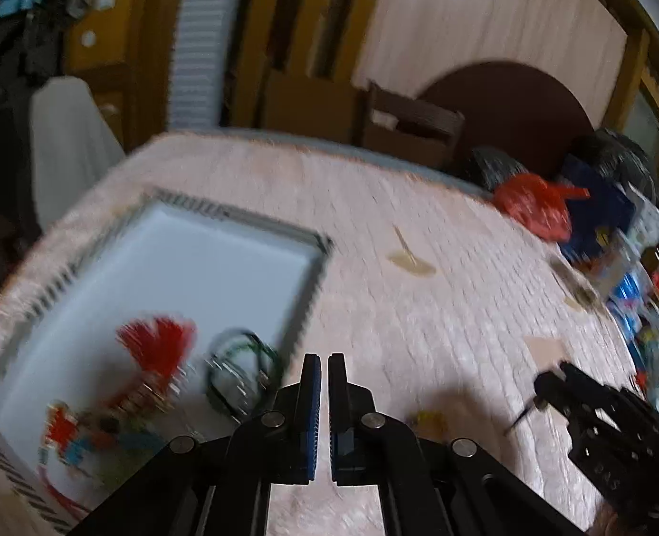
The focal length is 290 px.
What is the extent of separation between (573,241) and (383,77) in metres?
0.935

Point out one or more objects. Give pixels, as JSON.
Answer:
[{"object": "bead bracelet", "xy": [430, 420]}]

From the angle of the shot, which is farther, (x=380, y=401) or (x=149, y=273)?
(x=149, y=273)

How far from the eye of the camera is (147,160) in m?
0.430

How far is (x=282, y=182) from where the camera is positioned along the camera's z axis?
0.451 metres

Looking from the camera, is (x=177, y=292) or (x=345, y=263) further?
(x=345, y=263)

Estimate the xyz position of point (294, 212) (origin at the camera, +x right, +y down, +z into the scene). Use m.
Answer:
(-0.048, -0.075, 0.392)

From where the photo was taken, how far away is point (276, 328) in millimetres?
244

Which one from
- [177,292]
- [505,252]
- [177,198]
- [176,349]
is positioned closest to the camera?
[176,349]

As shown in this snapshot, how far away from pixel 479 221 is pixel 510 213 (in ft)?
0.495

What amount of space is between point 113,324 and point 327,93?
99.4 centimetres

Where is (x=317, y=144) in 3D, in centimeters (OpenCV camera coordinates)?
(-2.7, -28.5, 63.4)

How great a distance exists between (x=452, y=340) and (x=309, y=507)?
0.217m

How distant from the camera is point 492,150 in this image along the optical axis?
33.42 inches

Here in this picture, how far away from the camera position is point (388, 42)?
0.899 m

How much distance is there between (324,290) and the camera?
296mm

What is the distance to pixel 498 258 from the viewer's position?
453 mm

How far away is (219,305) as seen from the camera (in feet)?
0.808
